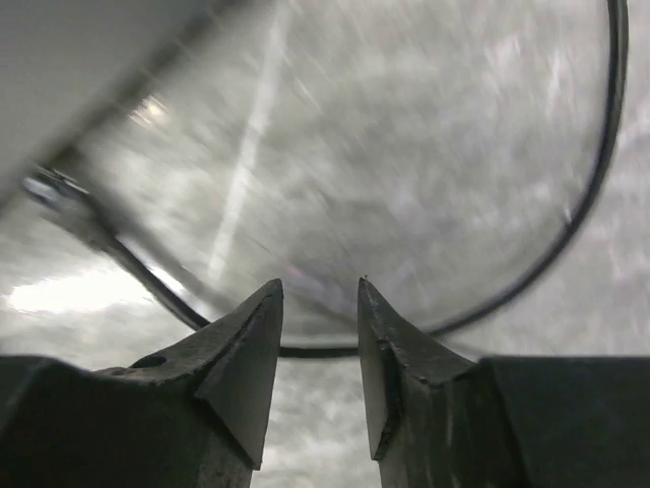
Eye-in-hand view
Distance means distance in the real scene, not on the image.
The distance of the point at (229, 327) from the point at (173, 160) is about 84 millimeters.
The distance of the point at (82, 223) from the point at (238, 120) is about 68 millimeters.
The distance of the point at (481, 60) from the point at (202, 417) is about 170 millimeters.
With the point at (173, 160) set to zero depth, the point at (515, 258) sits at 44 millimeters.
The camera's distance to the point at (238, 120) comes out to 154 millimeters.
The depth at the point at (229, 327) is 97 millimeters.
